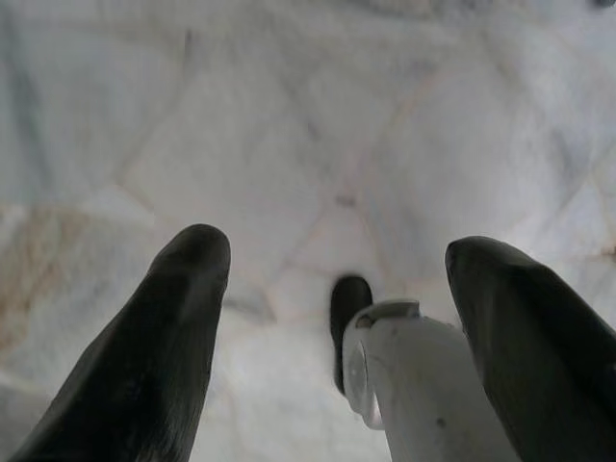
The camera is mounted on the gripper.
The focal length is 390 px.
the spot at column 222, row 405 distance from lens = 65.2 centimetres.
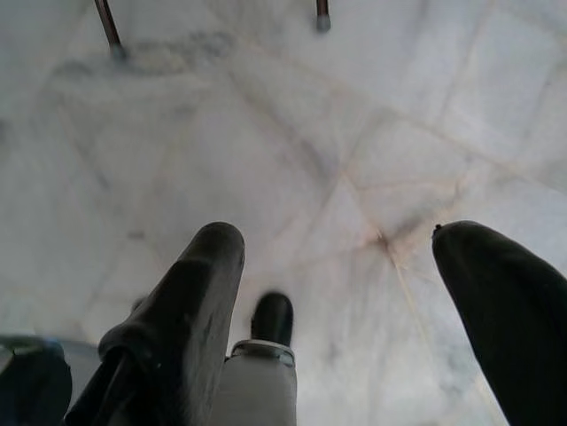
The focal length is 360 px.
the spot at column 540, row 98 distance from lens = 62.1 centimetres.
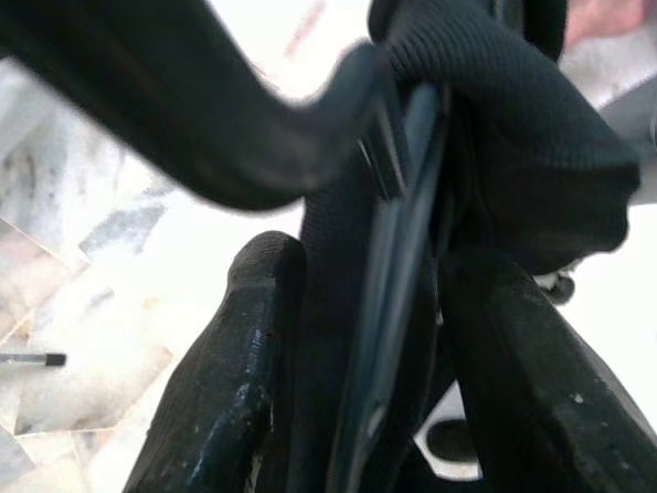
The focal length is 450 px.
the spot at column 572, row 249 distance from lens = 12.8 centimetres.
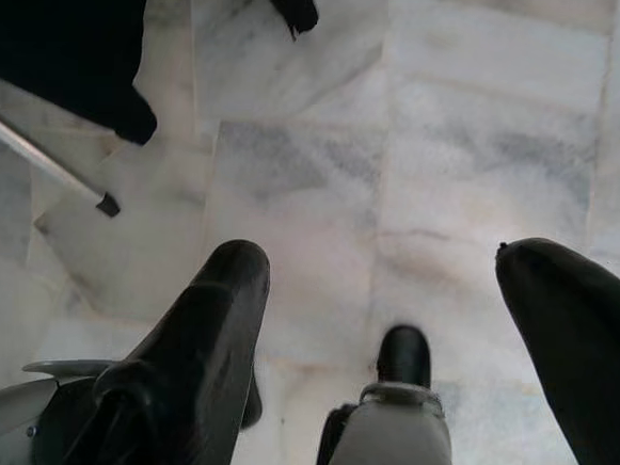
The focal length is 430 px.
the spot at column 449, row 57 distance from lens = 62.7 centimetres.
